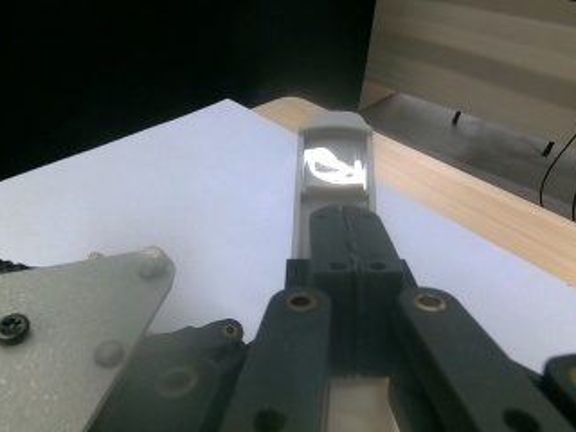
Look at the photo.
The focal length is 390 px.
Q1. how far away is pixel (49, 31) from the camera in this shot
Round it.
A1. 56 cm

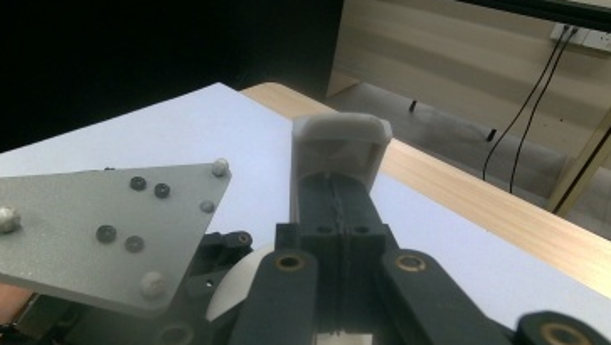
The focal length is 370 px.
Q2. how far away is the grey three-cornered plate at (81, 224) from the camera in this shot
Round it.
A2. 9 cm

